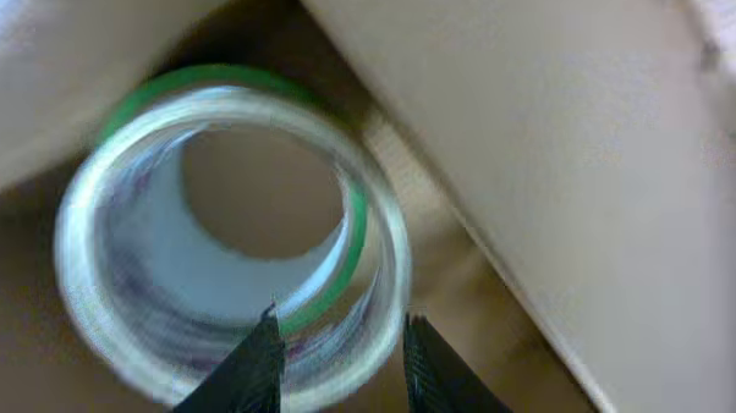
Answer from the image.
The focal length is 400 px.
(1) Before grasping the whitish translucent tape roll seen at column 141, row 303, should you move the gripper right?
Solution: No
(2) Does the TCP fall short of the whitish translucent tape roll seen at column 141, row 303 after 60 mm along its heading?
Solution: No
